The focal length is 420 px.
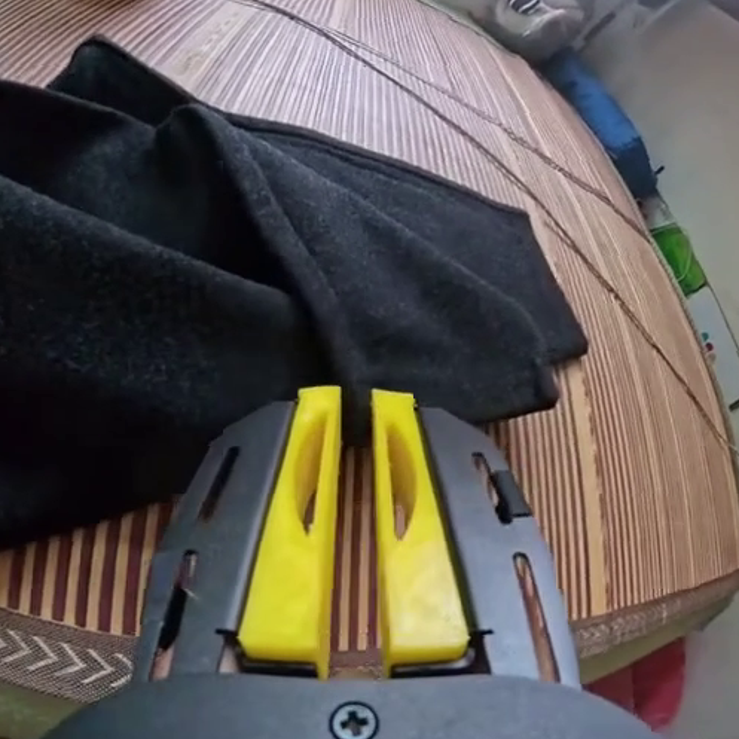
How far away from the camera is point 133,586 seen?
0.15 m

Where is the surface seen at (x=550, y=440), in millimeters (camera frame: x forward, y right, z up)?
(319, 149, -56)

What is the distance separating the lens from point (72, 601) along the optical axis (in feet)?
0.44

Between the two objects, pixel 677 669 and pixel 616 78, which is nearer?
pixel 677 669

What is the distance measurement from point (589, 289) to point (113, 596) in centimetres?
54.7

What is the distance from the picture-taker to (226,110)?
30.4 cm

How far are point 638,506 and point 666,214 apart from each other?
1.02 meters

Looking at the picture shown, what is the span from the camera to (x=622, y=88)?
3.681ft

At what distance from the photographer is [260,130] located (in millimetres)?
287

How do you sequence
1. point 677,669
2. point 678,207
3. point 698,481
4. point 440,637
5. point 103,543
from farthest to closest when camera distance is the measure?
point 678,207, point 677,669, point 698,481, point 103,543, point 440,637

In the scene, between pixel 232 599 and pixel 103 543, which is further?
pixel 103 543

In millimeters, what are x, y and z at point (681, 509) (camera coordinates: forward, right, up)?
(403, 382, -162)

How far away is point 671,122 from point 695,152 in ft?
0.50

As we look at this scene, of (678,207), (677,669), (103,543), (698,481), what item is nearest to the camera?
(103,543)

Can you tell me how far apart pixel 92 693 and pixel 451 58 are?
98.1cm

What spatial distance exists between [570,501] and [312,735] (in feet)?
1.05

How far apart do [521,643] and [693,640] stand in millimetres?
1042

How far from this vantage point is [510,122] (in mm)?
650

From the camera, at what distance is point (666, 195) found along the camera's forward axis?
0.97m

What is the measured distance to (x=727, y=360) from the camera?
30.46 inches

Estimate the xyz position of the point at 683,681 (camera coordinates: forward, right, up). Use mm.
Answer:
(589, 701, -671)

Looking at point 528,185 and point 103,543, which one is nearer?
point 103,543

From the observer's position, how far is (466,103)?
0.58 m
